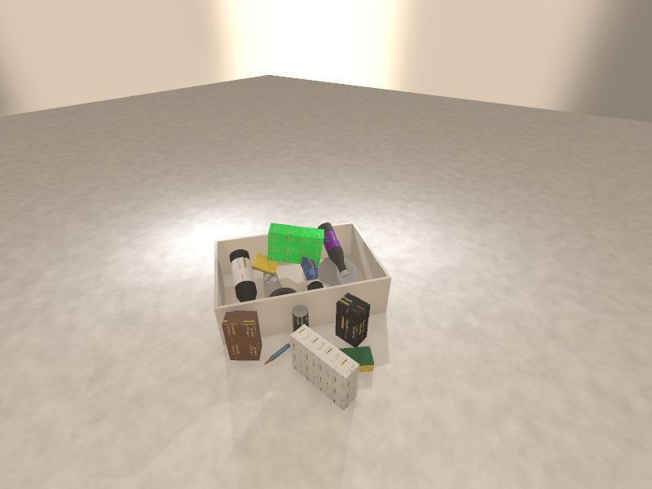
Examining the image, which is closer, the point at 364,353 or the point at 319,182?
the point at 364,353

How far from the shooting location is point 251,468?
2.697 ft

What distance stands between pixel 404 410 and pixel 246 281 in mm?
673

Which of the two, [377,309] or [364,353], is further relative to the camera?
[377,309]

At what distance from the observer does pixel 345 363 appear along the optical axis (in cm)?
89.3

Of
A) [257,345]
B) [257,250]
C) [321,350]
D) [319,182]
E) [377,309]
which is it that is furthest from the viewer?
[319,182]

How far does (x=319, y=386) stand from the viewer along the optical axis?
0.983m

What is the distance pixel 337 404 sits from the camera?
3.124 feet

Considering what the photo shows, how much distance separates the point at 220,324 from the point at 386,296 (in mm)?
585

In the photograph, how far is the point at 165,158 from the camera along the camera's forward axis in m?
2.605

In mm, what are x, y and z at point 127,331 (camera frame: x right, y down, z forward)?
(-703, 308, 1176)

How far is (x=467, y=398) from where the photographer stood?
97.8cm

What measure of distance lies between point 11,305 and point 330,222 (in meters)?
1.395

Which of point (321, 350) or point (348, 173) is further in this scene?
point (348, 173)

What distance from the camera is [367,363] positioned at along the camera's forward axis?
1029 millimetres

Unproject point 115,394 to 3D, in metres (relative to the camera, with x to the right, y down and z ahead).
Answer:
(-0.621, 0.443, 0.978)

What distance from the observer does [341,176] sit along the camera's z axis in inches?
92.06

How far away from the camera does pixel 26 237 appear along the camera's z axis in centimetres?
166.5

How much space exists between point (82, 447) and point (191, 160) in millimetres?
2109

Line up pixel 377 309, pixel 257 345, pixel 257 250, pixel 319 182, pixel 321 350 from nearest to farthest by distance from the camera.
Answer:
pixel 321 350, pixel 257 345, pixel 377 309, pixel 257 250, pixel 319 182

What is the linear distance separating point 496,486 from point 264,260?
3.217 ft

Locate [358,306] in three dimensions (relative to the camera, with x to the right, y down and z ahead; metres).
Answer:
(0.104, 0.198, 1.068)

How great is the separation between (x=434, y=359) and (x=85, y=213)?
195.6 centimetres
